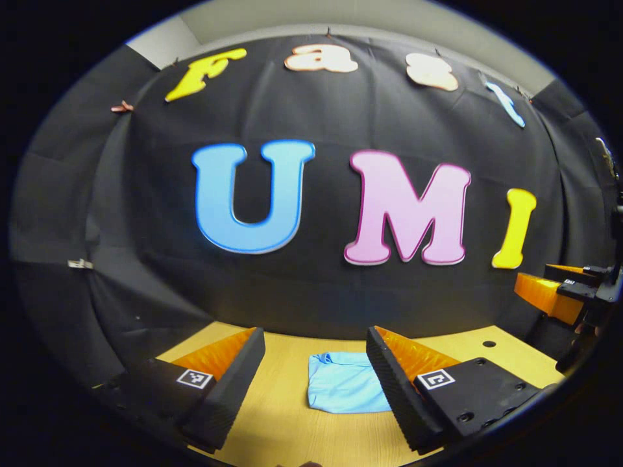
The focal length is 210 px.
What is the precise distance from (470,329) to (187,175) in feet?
3.56

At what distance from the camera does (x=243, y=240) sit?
501mm

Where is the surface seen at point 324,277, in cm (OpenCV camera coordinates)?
(3.2, 12.4, 50.8)

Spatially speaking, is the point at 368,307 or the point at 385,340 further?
the point at 368,307

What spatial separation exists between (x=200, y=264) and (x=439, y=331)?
2.542ft

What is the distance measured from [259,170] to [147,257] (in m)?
0.49

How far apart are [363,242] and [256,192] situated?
11.51 inches

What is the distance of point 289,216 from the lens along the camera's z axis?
0.49 metres

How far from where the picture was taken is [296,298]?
533 mm

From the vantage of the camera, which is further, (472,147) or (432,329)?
(432,329)

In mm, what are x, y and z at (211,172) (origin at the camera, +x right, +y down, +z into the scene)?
(-266, -183, 493)

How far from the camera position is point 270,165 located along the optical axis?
0.49 metres

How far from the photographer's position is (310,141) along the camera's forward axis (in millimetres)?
479

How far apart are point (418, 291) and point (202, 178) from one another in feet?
2.23

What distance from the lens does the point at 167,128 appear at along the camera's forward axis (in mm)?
488

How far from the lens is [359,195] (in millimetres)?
480

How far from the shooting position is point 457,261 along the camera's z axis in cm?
47.3

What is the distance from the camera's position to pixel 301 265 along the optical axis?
1.661 ft

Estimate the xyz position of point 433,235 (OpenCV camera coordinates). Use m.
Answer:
(0.313, 0.003, 0.474)

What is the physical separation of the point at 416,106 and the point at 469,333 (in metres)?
0.89
